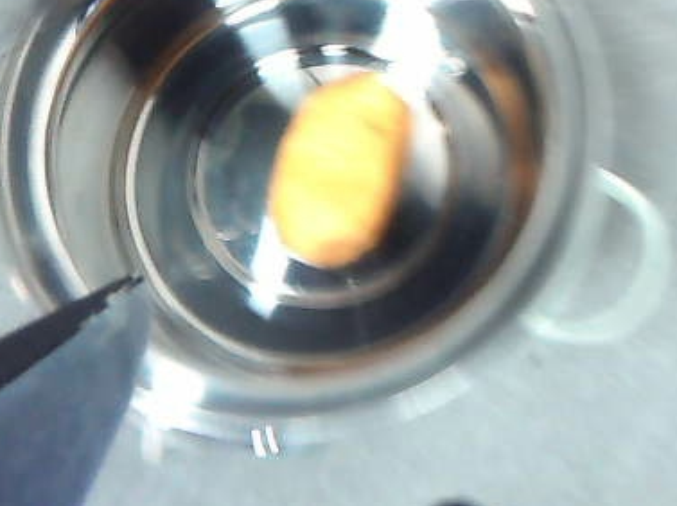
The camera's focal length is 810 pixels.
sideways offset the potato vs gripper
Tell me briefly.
About 0.042 metres left.

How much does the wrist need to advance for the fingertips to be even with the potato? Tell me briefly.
Approximately 0.197 metres.

